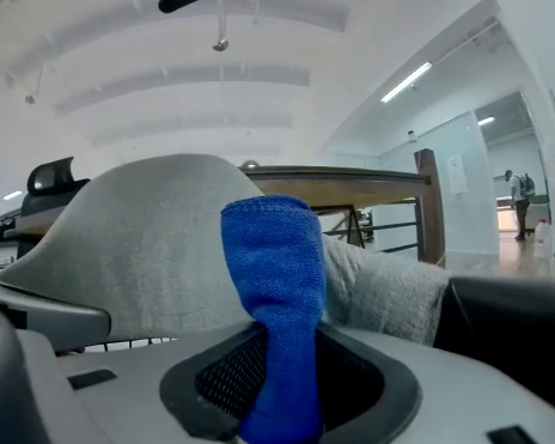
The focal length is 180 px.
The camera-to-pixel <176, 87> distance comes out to 9.5 ft.
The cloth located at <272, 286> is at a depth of 0.3 ft.
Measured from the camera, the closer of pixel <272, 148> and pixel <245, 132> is pixel <245, 132>.
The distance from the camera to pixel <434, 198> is 4.1 ft.
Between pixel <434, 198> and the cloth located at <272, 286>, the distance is 5.9 ft.
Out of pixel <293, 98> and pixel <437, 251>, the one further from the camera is pixel <293, 98>.
